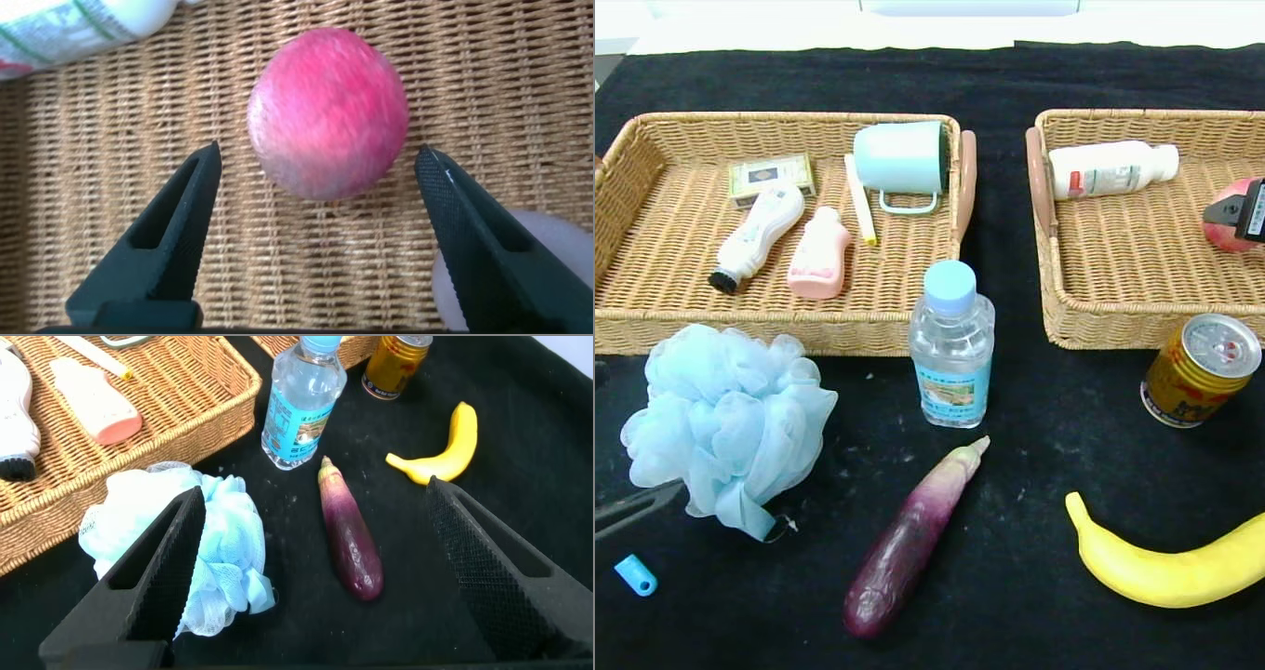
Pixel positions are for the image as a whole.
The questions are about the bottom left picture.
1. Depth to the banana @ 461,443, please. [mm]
397 mm
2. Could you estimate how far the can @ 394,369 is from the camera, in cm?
40.9 cm
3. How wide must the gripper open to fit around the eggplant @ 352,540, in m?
0.040 m
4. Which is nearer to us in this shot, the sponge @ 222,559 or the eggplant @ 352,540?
the sponge
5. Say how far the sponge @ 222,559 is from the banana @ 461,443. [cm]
35.3 cm
